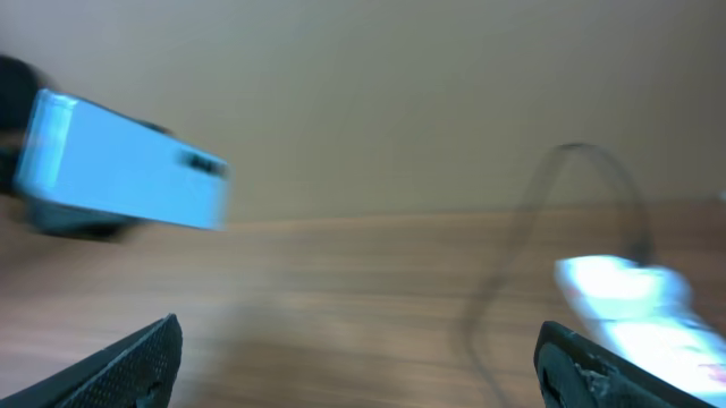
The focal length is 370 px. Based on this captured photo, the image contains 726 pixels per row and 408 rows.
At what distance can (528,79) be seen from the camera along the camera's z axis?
53.4 centimetres

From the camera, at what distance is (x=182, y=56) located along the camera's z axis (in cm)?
67.8

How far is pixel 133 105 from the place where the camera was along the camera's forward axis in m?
0.758

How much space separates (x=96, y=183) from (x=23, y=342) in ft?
1.467

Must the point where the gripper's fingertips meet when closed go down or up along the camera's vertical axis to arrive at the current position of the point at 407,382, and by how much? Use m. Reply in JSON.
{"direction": "down", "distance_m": 0.127}

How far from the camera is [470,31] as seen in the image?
52.9 cm

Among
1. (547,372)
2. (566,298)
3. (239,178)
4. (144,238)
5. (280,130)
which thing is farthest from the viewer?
(144,238)

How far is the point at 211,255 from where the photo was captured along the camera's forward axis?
26.16 inches

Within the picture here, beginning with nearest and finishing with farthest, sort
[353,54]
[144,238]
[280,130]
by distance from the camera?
1. [353,54]
2. [280,130]
3. [144,238]

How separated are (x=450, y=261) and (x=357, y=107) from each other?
0.300 meters

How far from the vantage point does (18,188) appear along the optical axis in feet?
1.090

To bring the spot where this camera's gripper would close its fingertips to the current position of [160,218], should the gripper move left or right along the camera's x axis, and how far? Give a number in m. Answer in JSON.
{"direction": "left", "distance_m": 0.157}

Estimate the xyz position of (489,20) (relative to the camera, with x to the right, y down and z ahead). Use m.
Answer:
(0.184, -0.258, 0.517)

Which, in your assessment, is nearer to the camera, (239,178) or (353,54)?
(353,54)

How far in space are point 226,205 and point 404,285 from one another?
1.594ft

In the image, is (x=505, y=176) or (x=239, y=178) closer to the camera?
(x=505, y=176)

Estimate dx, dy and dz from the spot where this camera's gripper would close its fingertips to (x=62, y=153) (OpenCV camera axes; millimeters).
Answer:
(-187, -66, 135)

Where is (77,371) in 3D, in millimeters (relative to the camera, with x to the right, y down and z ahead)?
(-50, 30, 65)

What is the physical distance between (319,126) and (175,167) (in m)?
0.382

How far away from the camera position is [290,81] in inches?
25.15

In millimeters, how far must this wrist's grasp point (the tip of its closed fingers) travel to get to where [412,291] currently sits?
373

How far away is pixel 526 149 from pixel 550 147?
3.4 cm

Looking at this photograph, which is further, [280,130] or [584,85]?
[280,130]

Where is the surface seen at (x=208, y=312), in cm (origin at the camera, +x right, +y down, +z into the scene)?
(-20.4, 14.8, 49.6)

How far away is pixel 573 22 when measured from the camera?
1.609 feet

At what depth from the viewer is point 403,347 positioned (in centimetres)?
37.2

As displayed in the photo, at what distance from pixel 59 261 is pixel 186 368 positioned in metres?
0.616
